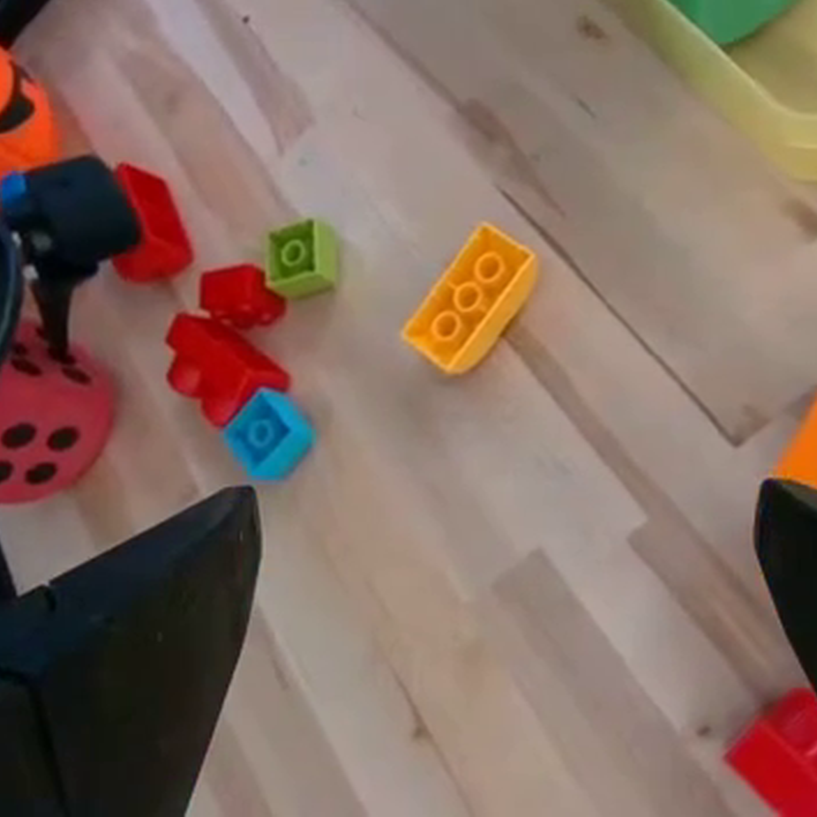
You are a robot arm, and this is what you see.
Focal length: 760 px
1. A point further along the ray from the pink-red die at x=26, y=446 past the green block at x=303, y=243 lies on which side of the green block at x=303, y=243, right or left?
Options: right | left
right
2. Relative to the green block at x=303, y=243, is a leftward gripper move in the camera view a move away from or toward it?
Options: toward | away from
toward
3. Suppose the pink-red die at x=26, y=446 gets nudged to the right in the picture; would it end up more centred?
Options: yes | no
yes
